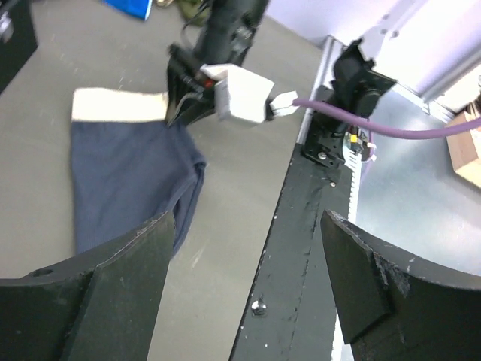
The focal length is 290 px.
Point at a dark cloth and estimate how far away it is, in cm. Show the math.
Pixel: (137, 171)
Edge pixels: (74, 187), (201, 187)
Apparent span = 201 - 74 = 127 px
Real span ≈ 14.3 cm
Depth = focal length · real span / apparent span = 290 · 14.3 / 127 = 32.7 cm
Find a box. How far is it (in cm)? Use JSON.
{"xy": [17, 33], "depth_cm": 33.1}
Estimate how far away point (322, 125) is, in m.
0.52
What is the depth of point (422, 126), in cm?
68.2
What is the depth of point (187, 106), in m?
0.36
